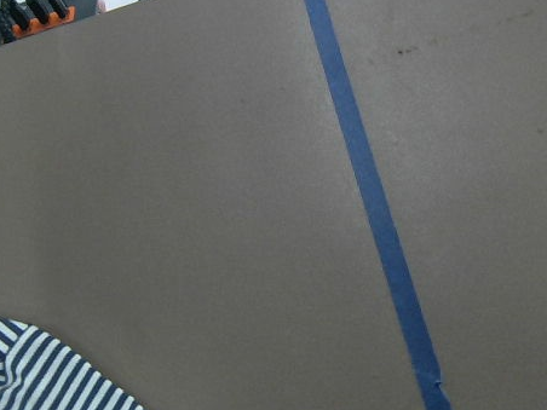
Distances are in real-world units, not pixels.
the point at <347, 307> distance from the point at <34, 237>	15.5cm
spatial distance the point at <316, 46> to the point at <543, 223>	13.3cm
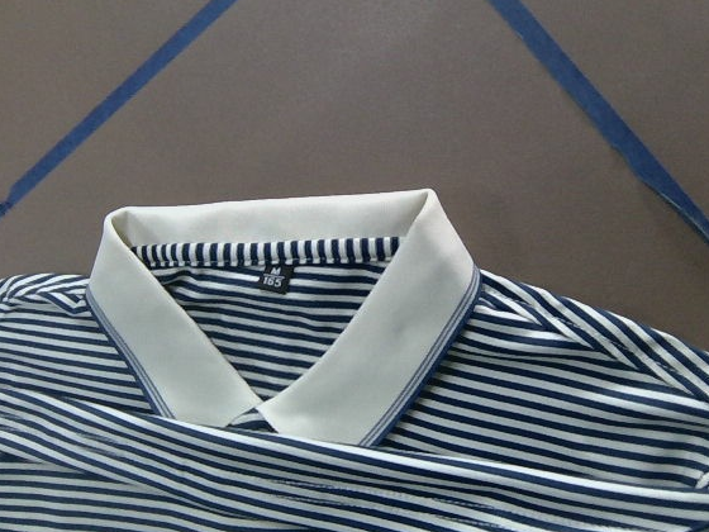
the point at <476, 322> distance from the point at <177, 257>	14.3cm
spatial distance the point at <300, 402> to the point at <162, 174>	13.3cm
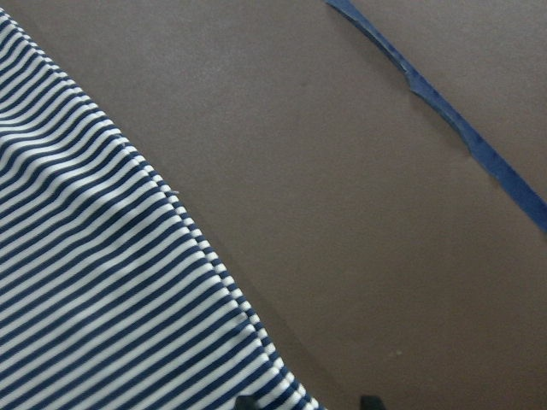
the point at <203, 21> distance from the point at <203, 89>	4.0cm
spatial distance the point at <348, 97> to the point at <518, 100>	8.1cm
